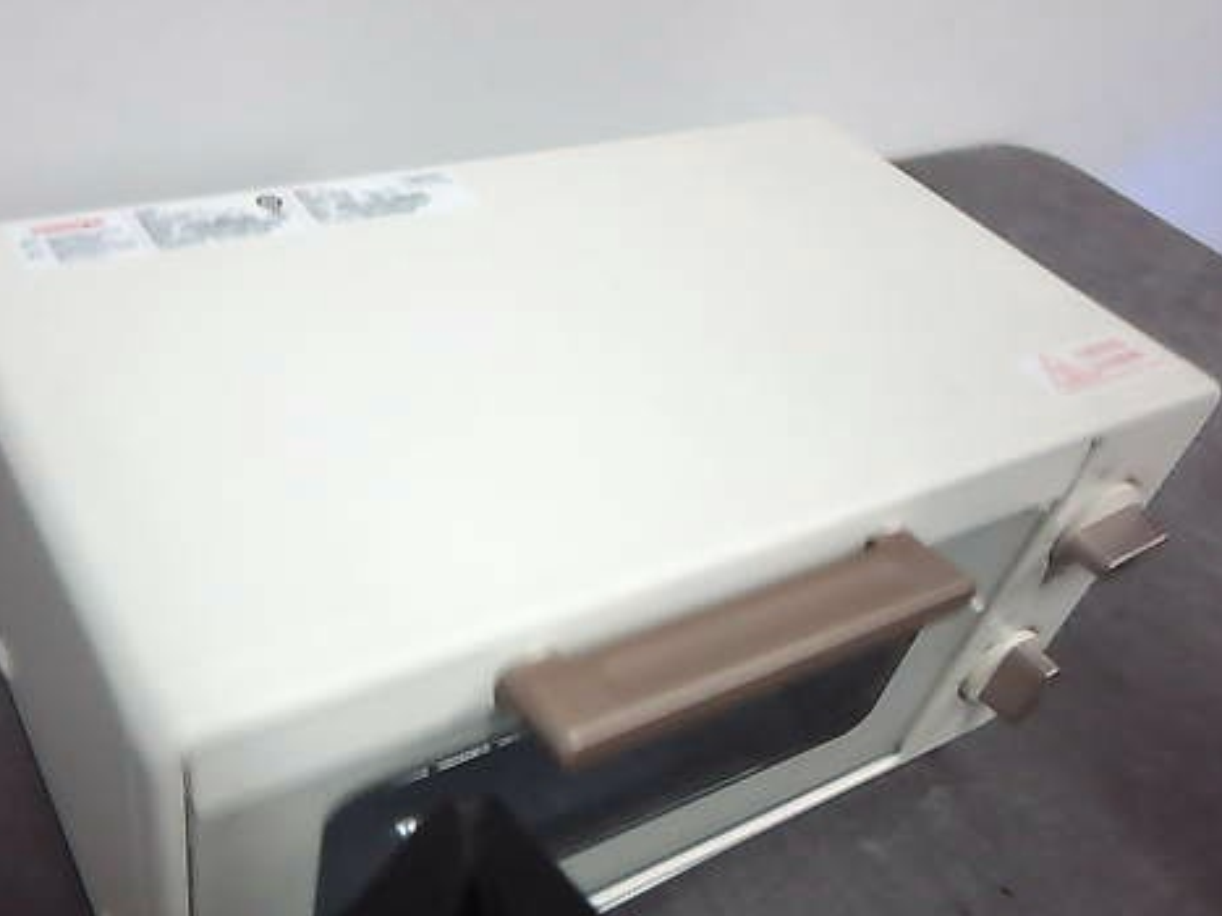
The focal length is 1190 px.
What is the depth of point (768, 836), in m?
0.490
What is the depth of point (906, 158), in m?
1.006
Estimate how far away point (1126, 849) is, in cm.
51.0
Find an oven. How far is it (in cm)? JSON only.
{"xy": [506, 412], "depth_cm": 32.4}
